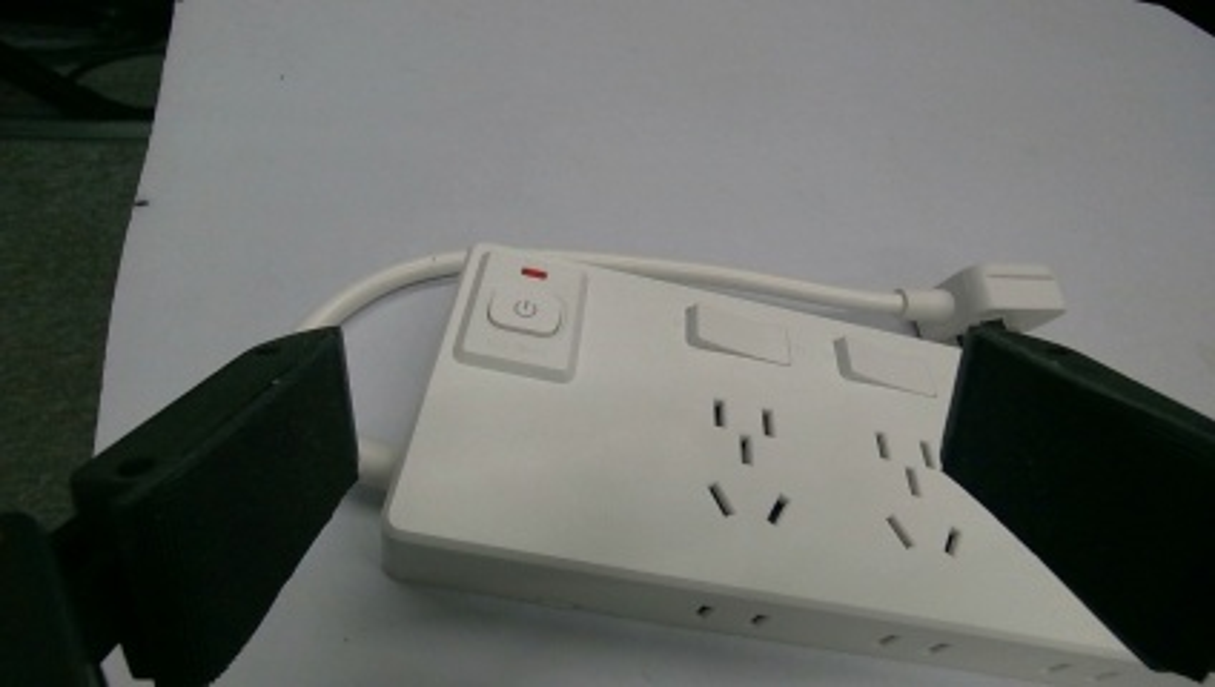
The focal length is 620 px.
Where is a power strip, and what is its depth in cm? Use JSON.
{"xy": [669, 470], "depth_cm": 14.3}
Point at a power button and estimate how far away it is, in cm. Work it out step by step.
Pixel: (525, 307)
Endpoints: (490, 303), (560, 317)
Size in pixels = √((560 − 490)² + (317 − 303)²) = 71 px
Real size ≈ 1.8 cm
Distance from the camera = focal length × real size / size in pixels = 620 × 1.8 / 71 = 15.7 cm
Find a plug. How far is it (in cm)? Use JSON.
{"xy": [1010, 293], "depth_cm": 19.9}
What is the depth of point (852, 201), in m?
0.272
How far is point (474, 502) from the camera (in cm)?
12.9
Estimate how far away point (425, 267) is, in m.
0.190
